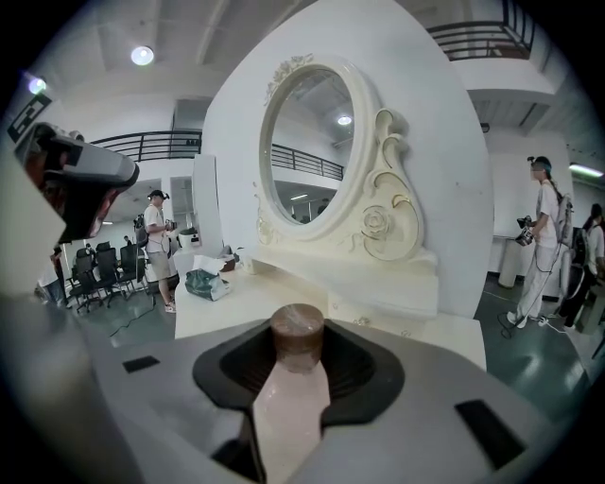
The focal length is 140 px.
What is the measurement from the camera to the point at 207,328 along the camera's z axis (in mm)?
245

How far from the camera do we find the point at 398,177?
0.218 m

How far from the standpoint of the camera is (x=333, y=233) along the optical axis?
14.02 inches

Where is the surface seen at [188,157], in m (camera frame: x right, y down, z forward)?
(-2.617, -2.009, 2.433)

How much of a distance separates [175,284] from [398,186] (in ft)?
10.100

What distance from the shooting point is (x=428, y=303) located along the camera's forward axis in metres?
0.145

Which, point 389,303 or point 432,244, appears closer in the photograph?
point 389,303

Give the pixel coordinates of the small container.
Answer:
(298, 332)

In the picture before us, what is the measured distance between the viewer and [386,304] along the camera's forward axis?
16.3 cm

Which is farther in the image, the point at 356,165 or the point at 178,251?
the point at 178,251

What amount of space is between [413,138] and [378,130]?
71 mm

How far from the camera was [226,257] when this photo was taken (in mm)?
633

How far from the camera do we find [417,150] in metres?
0.199

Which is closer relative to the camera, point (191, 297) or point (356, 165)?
point (356, 165)

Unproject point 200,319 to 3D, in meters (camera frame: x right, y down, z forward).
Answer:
(-0.243, 0.176, 0.274)

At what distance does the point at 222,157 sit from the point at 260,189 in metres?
0.956

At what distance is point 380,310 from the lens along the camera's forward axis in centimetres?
17.1

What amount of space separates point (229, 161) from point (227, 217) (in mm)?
510
